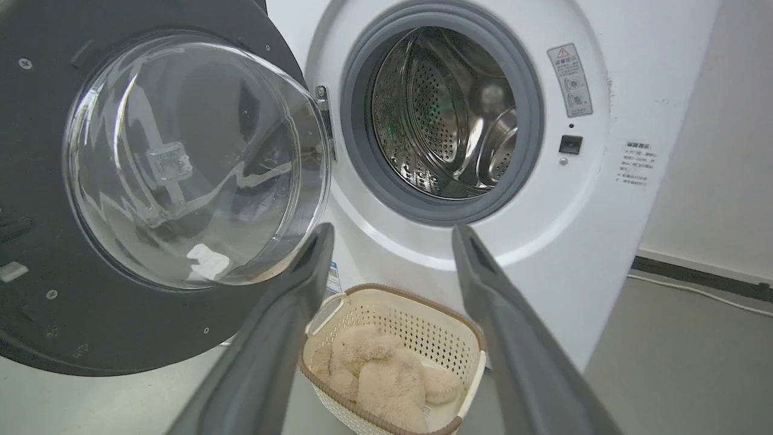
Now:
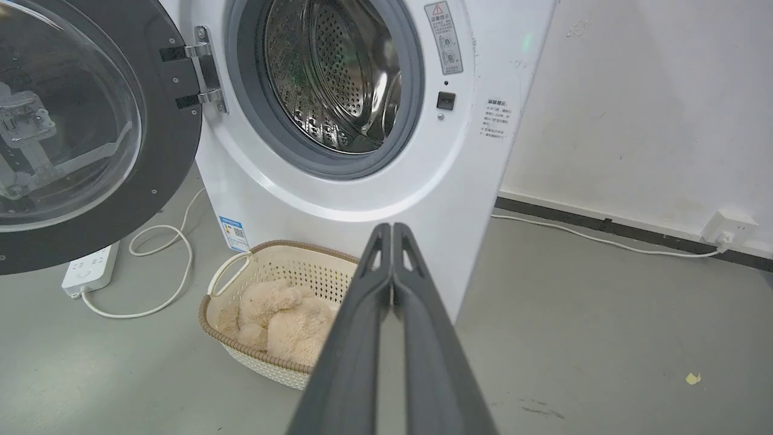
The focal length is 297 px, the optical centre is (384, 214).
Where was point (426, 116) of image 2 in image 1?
[545, 161]
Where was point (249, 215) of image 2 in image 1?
[345, 257]
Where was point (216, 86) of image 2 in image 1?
[330, 136]
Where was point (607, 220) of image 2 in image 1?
[763, 285]
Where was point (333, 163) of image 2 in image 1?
[434, 209]
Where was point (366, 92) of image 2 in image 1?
[461, 138]
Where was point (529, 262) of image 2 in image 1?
[657, 331]
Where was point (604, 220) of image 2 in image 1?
[759, 284]
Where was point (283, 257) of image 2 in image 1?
[375, 301]
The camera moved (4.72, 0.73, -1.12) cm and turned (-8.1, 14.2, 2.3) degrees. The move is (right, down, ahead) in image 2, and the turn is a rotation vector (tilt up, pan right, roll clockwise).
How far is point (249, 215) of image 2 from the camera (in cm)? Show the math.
Same point in image 1: (345, 257)
Lens distortion: small
Without the rotation = (345, 257) rotated by (8.1, -14.2, -2.3) degrees = (268, 219)
Parallax in x = 268 - 249 = 19 px
Pixels from centre = 268 - 384 = -116 px
Depth = (focal length * move right - pixels from centre * move ahead) / parallax = (297 * 4.72 - (-116) * (-1.12)) / 19 = (1401.84 - 129.92) / 19 = 1271.92 / 19 = 66.9 cm
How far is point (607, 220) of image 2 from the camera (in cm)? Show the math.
Same point in image 1: (763, 285)
Lens distortion: too large to triangulate
Depth ~ 89.2 cm
